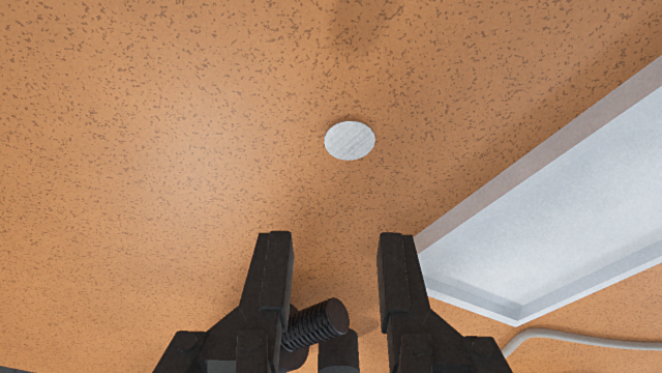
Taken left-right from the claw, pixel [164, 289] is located 9.5 centimeters to the left.
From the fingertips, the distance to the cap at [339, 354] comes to 15.9 centimeters.
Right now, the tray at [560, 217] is 11.7 centimeters from the gripper tips.
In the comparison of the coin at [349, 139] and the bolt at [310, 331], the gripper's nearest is the coin.
